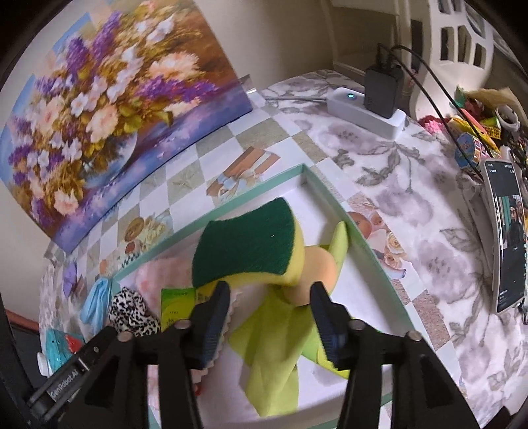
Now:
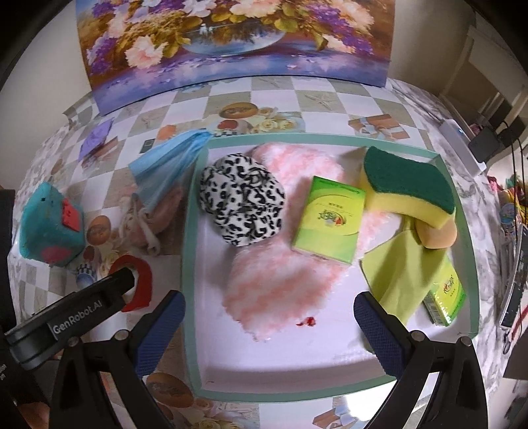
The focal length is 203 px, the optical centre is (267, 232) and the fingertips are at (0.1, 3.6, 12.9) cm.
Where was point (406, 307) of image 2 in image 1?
[268, 384]
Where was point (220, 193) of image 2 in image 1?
[117, 326]
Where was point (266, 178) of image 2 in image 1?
[134, 306]
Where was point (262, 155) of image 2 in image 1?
[135, 283]
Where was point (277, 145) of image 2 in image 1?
[142, 268]
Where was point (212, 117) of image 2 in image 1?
[121, 244]
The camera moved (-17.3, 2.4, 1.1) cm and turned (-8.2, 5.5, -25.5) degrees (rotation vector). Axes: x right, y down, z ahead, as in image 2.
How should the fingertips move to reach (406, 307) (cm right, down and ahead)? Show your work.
Same point in image 1: (268, 384)
Lens distortion: too large to triangulate
Estimated depth ≈ 13.1 cm
Right of the camera ≈ 11.5 cm
Down from the camera ≈ 6.2 cm
From the fingertips = (right, down, depth) - fingertips = (11.5, 6.2, 13.1) - (0.1, 3.6, 12.9) = (11.4, 2.6, 0.2) cm
Between the fingers? no
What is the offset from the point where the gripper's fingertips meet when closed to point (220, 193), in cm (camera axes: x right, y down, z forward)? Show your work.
Same point in image 1: (117, 326)
Lens distortion: too large to triangulate
Estimated depth ≈ 14.0 cm
Right of the camera ≈ -3.4 cm
Down from the camera ≈ -2.7 cm
From the fingertips = (right, down, depth) - fingertips = (-3.4, -2.7, 14.0) - (0.1, 3.6, 12.9) = (-3.5, -6.3, 1.1) cm
Between the fingers? no
